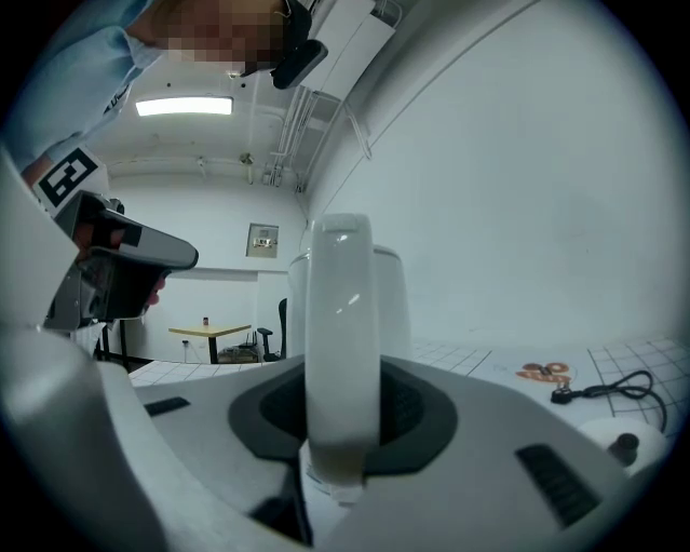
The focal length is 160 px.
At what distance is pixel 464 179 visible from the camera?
423 mm

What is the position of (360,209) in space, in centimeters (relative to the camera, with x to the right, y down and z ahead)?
(9.5, -42.7, 99.0)

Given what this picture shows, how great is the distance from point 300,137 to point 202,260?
1.723 meters

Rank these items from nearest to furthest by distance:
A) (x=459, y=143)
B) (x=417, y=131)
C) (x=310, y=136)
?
1. (x=459, y=143)
2. (x=417, y=131)
3. (x=310, y=136)

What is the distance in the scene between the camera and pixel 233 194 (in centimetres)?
170.0

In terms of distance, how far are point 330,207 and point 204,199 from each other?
1.655 metres

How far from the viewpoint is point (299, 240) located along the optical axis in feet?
6.463

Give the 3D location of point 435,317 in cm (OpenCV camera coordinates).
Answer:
(34.0, 15.5, 55.4)

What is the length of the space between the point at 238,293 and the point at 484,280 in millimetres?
2132

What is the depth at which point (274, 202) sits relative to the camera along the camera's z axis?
1.899 metres

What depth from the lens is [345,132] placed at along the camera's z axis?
3.755 ft

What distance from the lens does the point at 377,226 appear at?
2.759ft

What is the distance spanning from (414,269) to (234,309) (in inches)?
76.08

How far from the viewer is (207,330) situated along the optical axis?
1.029m

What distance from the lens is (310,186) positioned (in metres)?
1.893

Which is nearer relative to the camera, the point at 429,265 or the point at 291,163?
the point at 429,265

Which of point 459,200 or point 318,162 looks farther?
point 318,162
